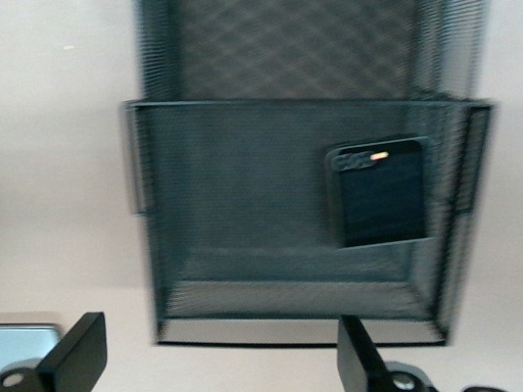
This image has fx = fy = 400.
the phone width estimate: 0.069 m.
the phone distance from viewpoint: 0.291 m.
